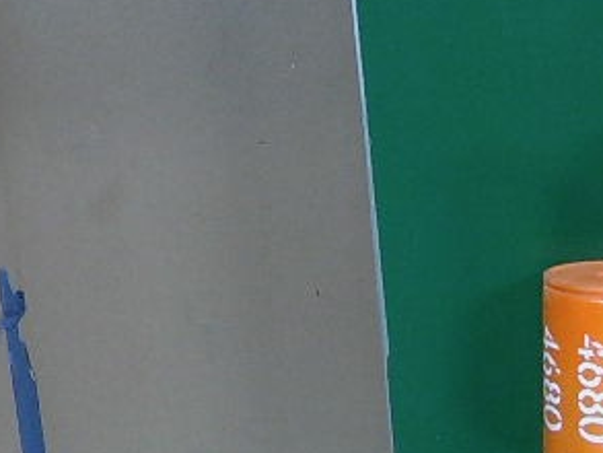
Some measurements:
Checking: how far is the spot at (488, 371) from my camera right now in m? Leave out the unit. 0.330
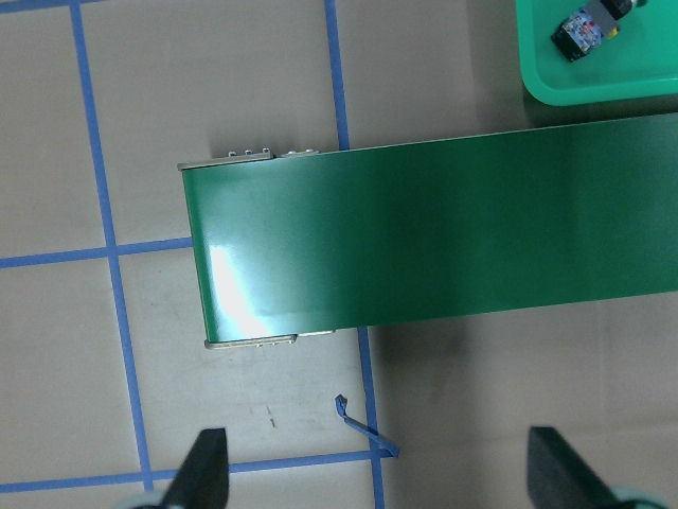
Checking: how far is the spot at (640, 103) from my camera right now in m? Leave out the unit. 0.465
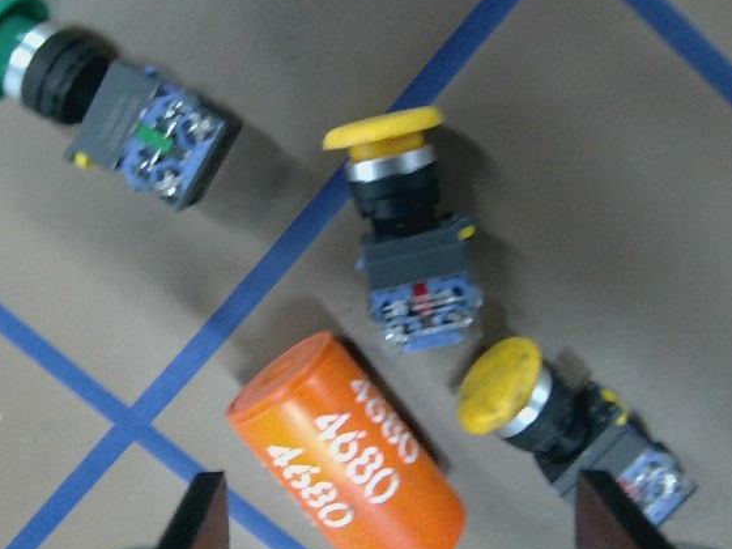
Checking: how far is the spot at (467, 361) from my camera right now in m? Leave out the unit. 0.228
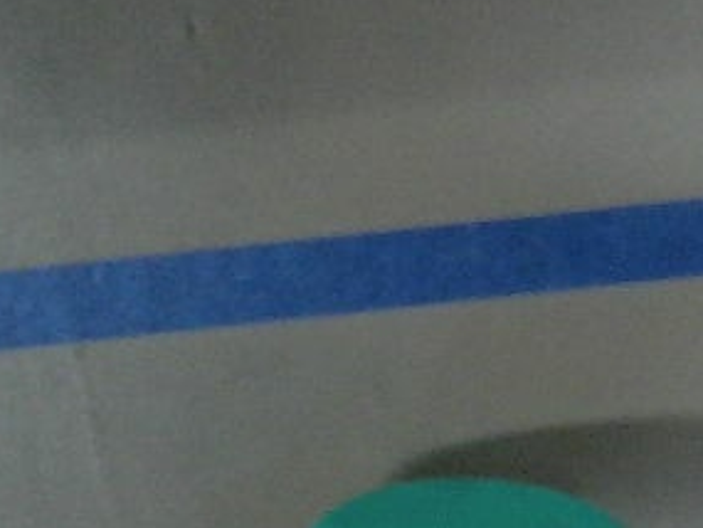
Checking: how far is the spot at (23, 127) from my camera right now in m? Leave out the unit. 0.144
